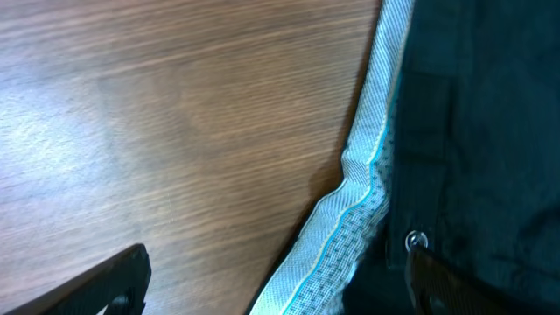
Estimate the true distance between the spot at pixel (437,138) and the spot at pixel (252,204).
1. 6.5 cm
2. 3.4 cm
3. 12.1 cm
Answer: 3.
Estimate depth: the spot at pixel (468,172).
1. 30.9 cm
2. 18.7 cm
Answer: 2.
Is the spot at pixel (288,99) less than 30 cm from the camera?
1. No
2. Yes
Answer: 2.
